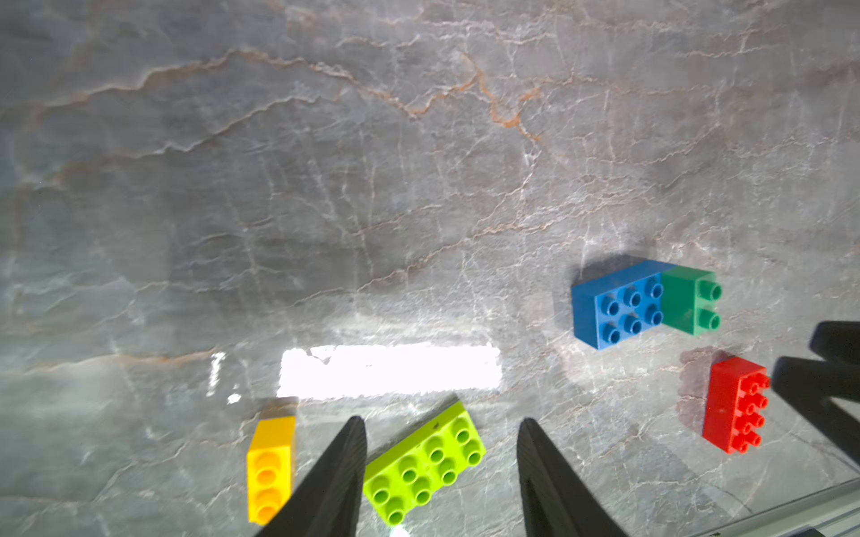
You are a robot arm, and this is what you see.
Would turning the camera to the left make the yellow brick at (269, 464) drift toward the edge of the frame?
No.
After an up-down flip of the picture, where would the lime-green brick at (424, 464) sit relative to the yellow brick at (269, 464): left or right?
Right.
